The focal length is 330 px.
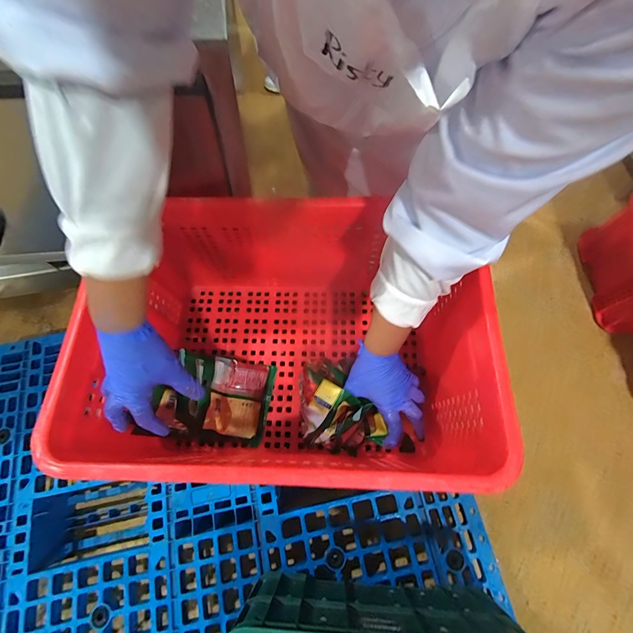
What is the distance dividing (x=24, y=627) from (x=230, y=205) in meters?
0.999

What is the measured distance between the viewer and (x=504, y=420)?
1.143 feet

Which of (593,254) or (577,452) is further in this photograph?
(593,254)

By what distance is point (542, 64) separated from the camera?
0.178 meters

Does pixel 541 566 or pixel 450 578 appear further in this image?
pixel 541 566

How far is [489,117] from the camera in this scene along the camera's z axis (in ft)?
0.723

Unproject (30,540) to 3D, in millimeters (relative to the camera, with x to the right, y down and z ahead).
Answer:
(-658, 516, 764)

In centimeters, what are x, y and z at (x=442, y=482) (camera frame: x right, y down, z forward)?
(12.5, 16.5, 33.0)

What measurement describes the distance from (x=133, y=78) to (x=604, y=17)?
0.271 meters

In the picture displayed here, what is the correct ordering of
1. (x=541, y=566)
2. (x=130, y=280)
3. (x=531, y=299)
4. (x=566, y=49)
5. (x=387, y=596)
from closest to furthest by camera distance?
(x=566, y=49), (x=130, y=280), (x=387, y=596), (x=541, y=566), (x=531, y=299)

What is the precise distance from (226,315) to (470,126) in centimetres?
53.4

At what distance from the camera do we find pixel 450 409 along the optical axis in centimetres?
49.0

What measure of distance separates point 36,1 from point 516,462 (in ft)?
1.669

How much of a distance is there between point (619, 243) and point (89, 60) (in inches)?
53.47

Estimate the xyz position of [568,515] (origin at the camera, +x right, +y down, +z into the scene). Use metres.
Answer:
(0.664, 0.524, 0.873)

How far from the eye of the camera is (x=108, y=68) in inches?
8.67

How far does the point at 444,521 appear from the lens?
771mm

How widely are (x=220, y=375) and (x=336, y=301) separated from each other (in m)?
0.264

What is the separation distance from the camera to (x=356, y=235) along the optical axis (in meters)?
0.508

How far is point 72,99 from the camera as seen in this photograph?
0.736 ft

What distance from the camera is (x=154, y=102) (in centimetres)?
25.1

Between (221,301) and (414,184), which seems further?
(221,301)

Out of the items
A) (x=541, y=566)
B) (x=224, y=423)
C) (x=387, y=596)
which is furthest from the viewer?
(x=541, y=566)
